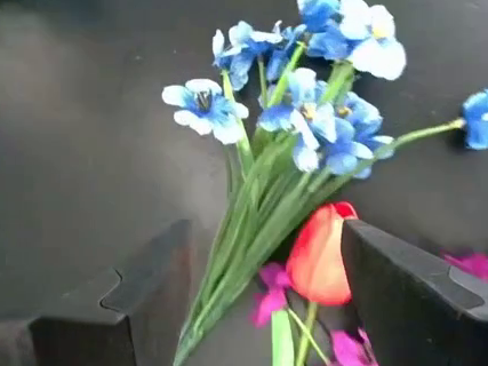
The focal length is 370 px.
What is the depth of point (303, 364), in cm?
19.0
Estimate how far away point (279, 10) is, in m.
0.21
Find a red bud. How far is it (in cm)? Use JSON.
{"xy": [319, 253], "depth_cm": 17.1}
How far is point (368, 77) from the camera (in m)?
0.20
